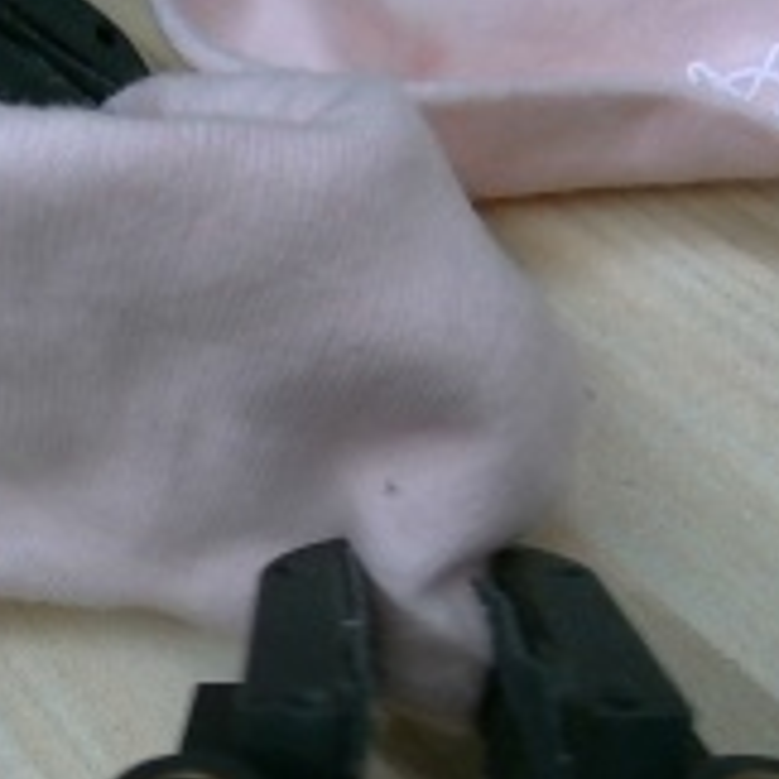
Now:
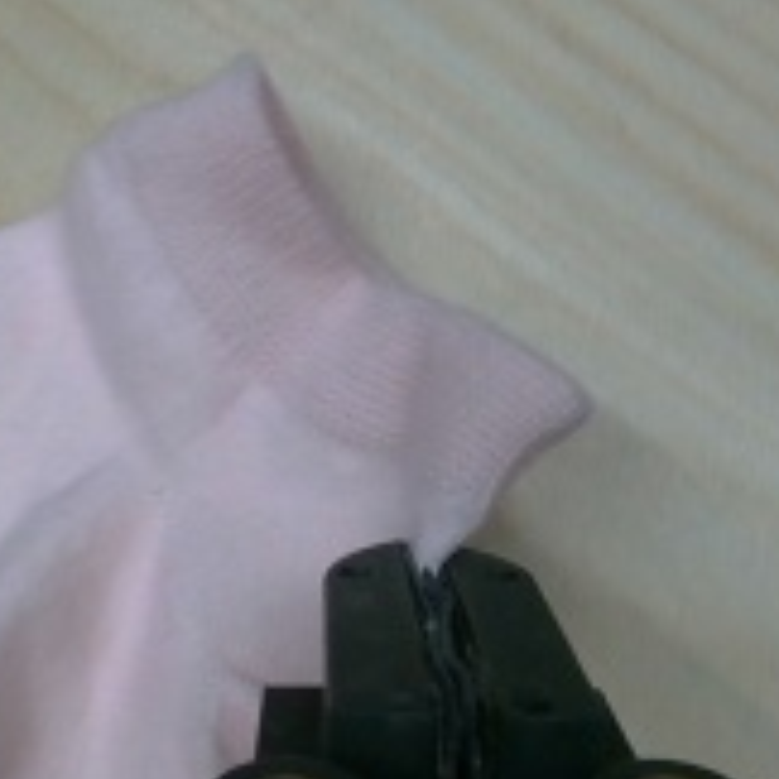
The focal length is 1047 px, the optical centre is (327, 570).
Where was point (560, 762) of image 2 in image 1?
on the gripper
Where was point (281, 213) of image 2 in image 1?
out of view
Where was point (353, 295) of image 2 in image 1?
out of view
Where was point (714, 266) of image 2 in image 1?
out of view
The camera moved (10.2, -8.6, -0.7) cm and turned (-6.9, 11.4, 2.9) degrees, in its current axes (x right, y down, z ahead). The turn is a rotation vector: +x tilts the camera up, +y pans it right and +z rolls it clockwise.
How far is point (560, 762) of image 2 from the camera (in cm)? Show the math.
Same point in image 1: it moves with the camera, so can't triangulate
Depth by eye ≈ 7.5 cm
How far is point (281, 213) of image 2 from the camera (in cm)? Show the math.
Same point in image 1: out of view, so can't triangulate
Depth by eye ≈ 11.0 cm
